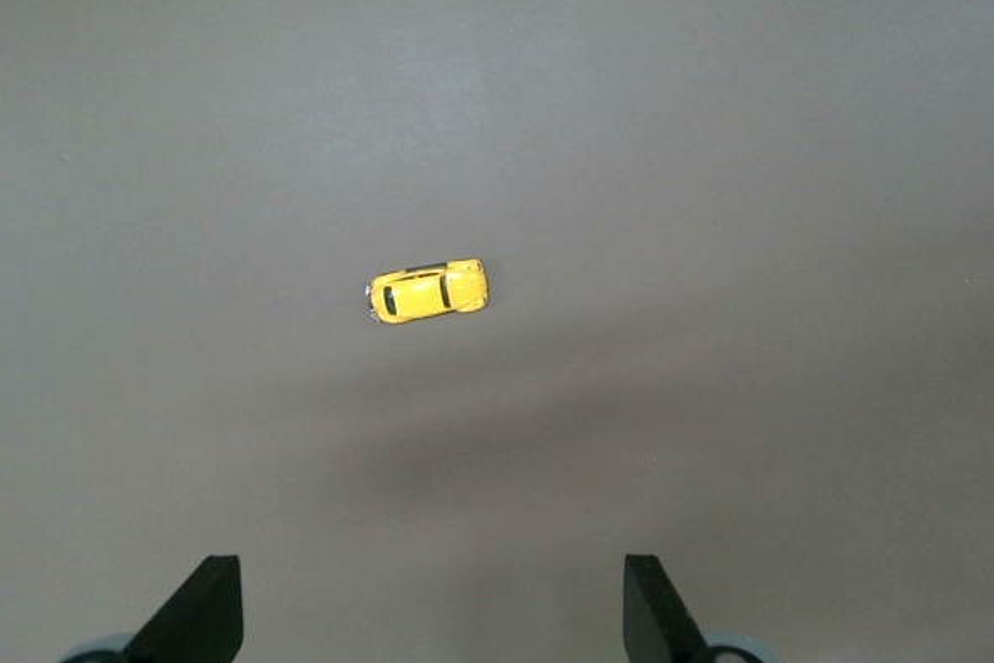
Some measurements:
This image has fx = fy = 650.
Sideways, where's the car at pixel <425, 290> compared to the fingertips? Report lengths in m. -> Left 0.035 m.
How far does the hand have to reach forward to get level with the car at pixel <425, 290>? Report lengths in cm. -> 42.0 cm.
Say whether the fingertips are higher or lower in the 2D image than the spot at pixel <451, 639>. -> Higher.
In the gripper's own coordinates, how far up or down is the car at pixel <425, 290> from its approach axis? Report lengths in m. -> Up 0.052 m.
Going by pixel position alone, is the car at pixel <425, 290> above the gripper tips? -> Yes.
